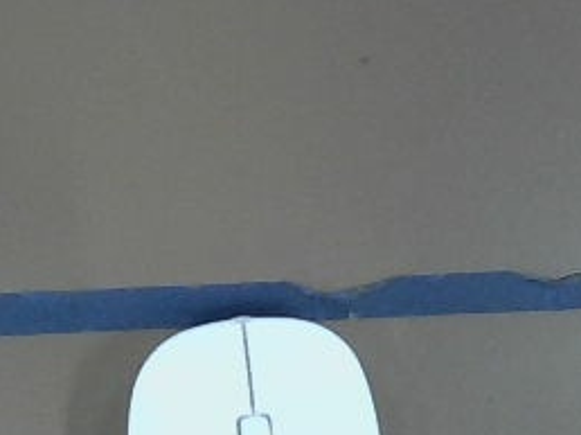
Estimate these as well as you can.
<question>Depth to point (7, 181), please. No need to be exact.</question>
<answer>about 24 centimeters</answer>
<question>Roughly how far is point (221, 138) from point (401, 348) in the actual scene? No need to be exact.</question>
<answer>about 7 centimeters</answer>
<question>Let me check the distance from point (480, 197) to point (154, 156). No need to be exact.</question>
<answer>about 8 centimeters</answer>
